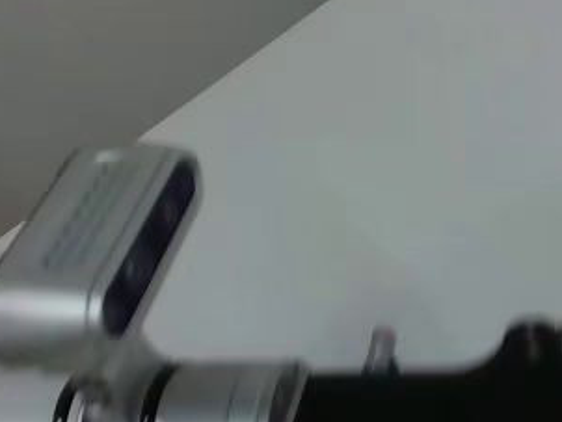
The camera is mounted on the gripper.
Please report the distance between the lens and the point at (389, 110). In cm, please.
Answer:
70.3 cm
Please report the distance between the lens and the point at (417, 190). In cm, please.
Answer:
62.9 cm
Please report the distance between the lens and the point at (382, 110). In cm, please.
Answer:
70.8 cm
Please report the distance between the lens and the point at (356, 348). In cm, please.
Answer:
56.1 cm
